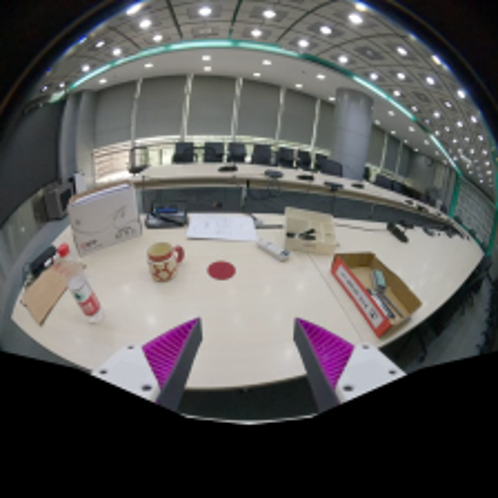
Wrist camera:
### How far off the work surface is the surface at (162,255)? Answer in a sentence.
It's 9.3 cm up.

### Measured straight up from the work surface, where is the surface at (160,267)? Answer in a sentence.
It's 5.9 cm up.

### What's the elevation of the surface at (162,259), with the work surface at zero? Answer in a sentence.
Its height is 8.2 cm.

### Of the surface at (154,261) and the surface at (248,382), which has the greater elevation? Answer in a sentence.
It's the surface at (154,261).

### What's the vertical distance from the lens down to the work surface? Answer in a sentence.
It's 40.0 cm up.

